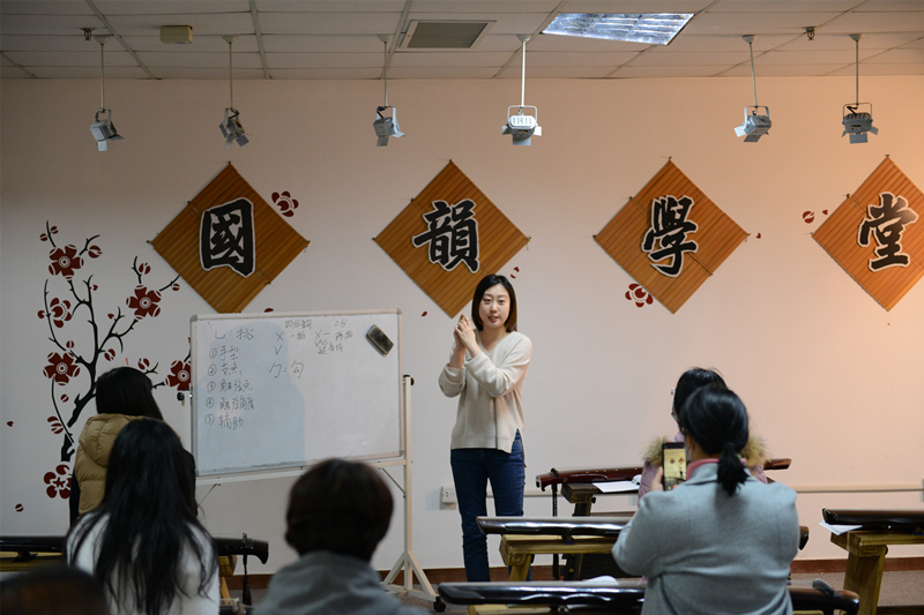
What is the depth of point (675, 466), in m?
5.146
